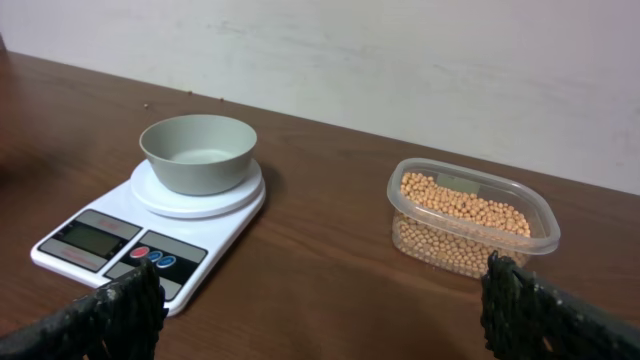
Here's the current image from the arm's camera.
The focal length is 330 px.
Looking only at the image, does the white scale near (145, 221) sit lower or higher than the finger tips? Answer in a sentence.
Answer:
The white scale near (145, 221) is higher in the image.
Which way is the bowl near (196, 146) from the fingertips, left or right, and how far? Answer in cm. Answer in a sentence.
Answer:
In the left-right direction, the bowl near (196, 146) is displaced from the claw by 14.8cm left.
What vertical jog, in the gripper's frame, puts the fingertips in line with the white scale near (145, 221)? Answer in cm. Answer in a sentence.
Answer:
The up/down move of the end effector in its own frame that lines it up with the white scale near (145, 221) is 9.7cm down.
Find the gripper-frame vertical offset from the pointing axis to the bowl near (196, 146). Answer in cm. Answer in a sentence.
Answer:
The up/down offset of the bowl near (196, 146) from the tool axis, in the gripper's own frame, is 5.6cm down.
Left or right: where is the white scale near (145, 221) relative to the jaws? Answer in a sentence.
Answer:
The side of the gripper that the white scale near (145, 221) is on is the left.
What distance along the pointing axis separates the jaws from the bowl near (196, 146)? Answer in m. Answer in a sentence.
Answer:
The forward distance from the fingertips along the tool axis to the bowl near (196, 146) is 0.300m.
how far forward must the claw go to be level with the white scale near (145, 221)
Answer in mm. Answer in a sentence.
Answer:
Counting only the direction the gripper points, the white scale near (145, 221) is ahead of the jaw tips by 194mm.
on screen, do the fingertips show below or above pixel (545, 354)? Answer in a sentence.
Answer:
The fingertips appear above pixel (545, 354) in the picture.
